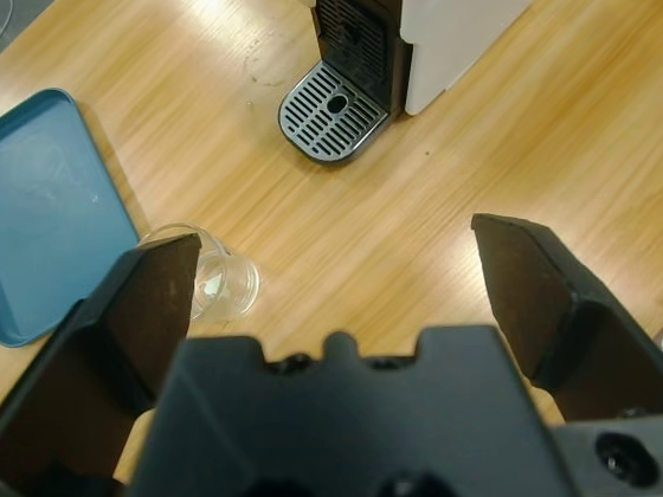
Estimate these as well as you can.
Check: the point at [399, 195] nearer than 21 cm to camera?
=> no
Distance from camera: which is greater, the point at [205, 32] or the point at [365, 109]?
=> The point at [205, 32] is farther.
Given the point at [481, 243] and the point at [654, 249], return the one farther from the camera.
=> My answer is the point at [654, 249].
